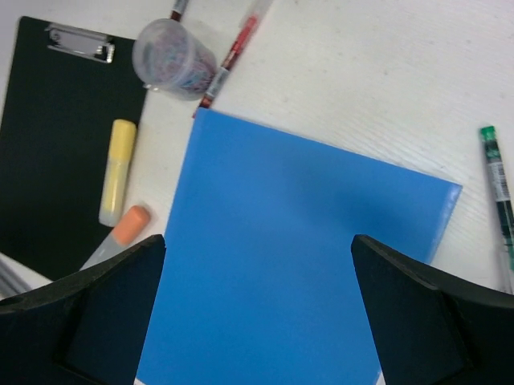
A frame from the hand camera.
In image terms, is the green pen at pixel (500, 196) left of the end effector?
no
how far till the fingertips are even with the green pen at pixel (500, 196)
7.4 centimetres along the approach axis.
